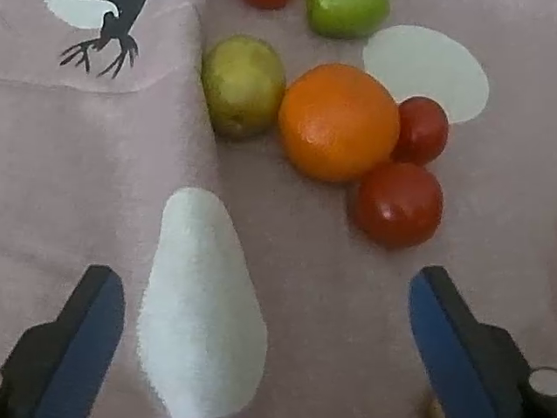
If the green fruit at (241, 71) were turned to face the red tomato at (396, 201), would it be facing to the right or left in the photo?

right

If a horizontal line sweeps down the photo from its top edge, which would it touch first, the green fruit at (241, 71) or the red tomato at (396, 201)?

the green fruit

If the photo were read like a map with north at the top, which of the green fruit at (241, 71) or the red tomato at (396, 201) would be further north?

the green fruit

If this photo were flipped top-to-bottom, would the red tomato at (396, 201) appear to the left or right of the green fruit at (241, 71)?

right

